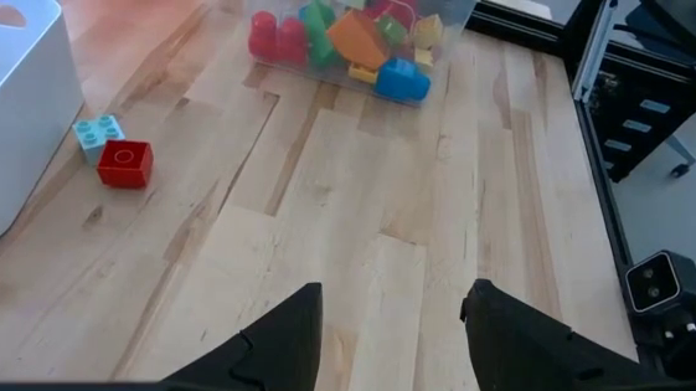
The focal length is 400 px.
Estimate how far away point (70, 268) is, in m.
0.275
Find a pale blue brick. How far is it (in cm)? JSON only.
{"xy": [98, 130], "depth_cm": 32.5}
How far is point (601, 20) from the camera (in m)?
0.546
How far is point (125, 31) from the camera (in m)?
0.440
